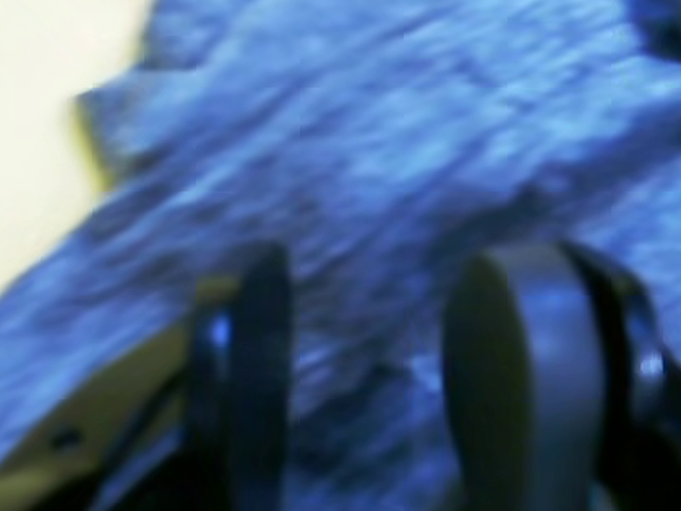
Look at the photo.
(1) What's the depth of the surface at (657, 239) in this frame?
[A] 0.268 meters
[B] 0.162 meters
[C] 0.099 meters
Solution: B
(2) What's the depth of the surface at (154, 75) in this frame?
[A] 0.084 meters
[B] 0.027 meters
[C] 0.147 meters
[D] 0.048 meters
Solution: C
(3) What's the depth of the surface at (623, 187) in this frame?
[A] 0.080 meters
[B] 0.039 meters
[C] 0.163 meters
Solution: C
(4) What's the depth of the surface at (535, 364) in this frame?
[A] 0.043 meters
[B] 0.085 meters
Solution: B
